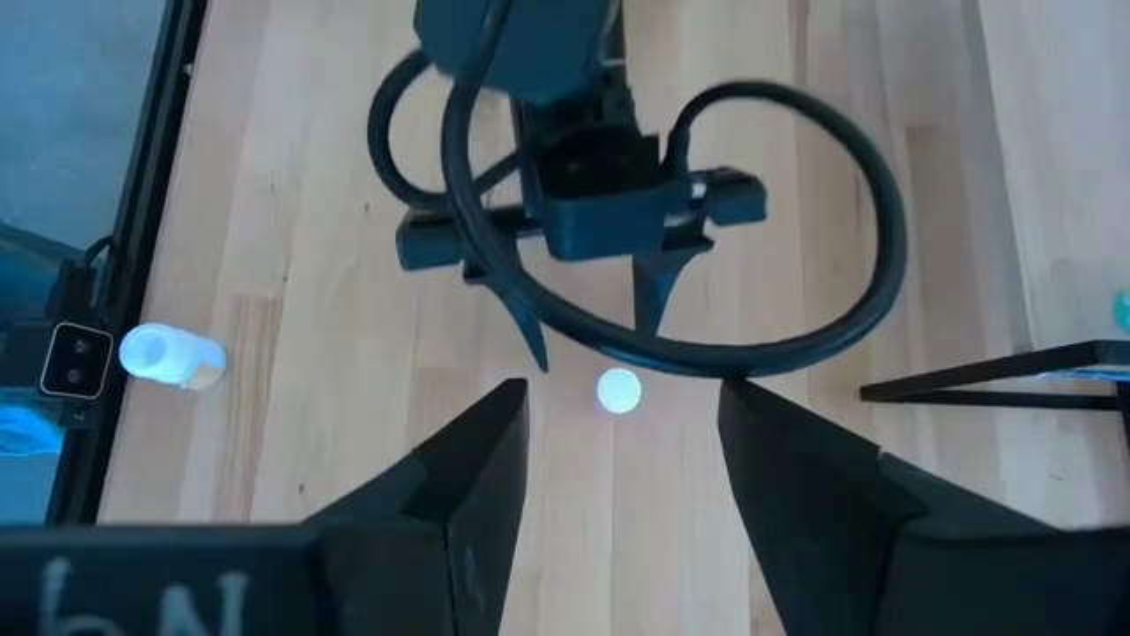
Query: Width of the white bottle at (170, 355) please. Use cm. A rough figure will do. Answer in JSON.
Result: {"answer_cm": 3}
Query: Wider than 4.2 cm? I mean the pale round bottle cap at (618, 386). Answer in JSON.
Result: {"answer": false}
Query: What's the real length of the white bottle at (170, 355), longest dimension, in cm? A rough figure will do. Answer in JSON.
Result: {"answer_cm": 6}
